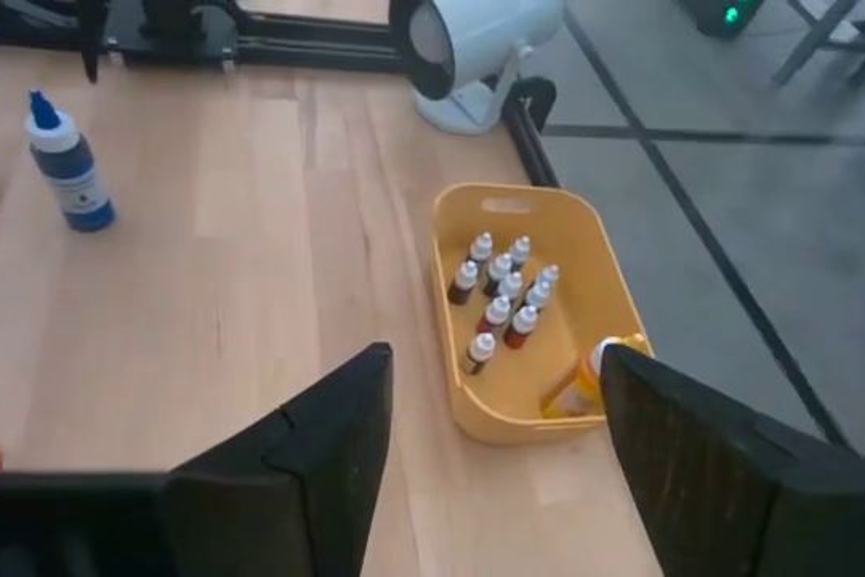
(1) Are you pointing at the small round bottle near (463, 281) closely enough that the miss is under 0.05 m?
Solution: no
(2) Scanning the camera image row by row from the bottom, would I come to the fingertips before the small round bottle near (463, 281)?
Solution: Yes.
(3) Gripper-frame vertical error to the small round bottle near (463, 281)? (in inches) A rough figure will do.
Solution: The up/down offset of the small round bottle near (463, 281) from the tool axis, in the gripper frame, is 4 in down.
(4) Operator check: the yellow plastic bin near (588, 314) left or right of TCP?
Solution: Pretty sure it's right.
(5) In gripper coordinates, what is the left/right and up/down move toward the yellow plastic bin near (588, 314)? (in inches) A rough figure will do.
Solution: The gripper should go 4 in right and 5 in down.
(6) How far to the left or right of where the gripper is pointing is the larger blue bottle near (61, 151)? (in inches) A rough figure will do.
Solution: 11 in left, more or less.
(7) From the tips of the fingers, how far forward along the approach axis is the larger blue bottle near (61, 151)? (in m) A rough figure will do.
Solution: Around 0.27 m forward.
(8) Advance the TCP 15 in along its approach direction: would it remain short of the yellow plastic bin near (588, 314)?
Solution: no
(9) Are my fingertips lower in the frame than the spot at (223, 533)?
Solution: No.
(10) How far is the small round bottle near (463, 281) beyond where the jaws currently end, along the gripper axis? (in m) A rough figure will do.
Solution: The small round bottle near (463, 281): 0.30 m.
